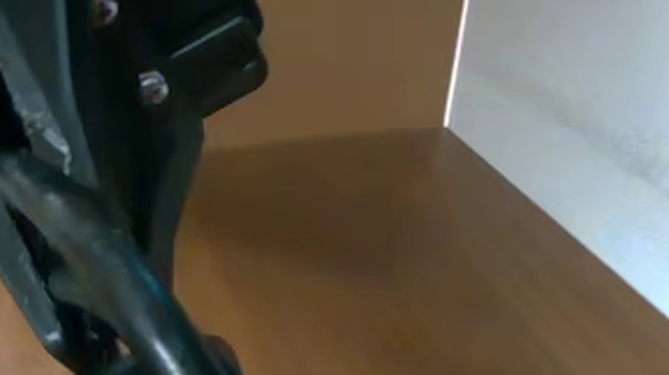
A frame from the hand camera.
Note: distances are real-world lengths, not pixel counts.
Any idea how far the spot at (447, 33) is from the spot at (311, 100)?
The distance is about 22.2 cm.
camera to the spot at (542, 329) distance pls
It's roughly 74.9 cm from the lens.
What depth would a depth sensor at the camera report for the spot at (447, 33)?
Approximately 111.2 cm.
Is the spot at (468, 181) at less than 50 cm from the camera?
no
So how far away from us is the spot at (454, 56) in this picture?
It's about 113.6 cm away.
